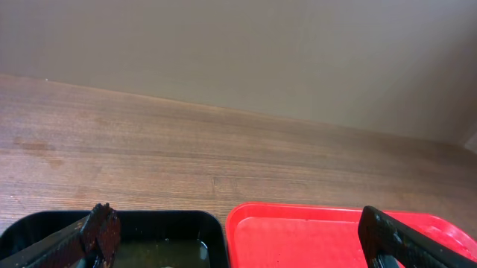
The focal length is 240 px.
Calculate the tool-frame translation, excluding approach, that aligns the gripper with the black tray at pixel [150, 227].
left 0.093 m, down 0.128 m
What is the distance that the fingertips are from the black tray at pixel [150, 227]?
0.196 m
